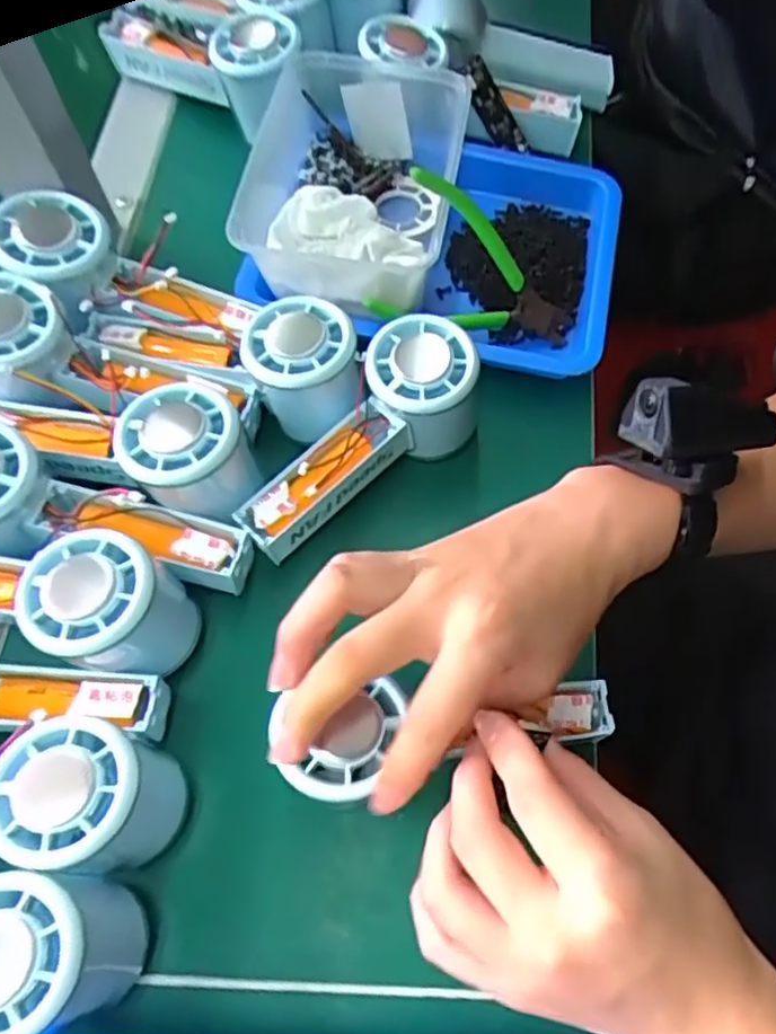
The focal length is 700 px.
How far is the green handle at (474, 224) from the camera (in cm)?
40.5
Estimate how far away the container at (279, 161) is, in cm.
42.8
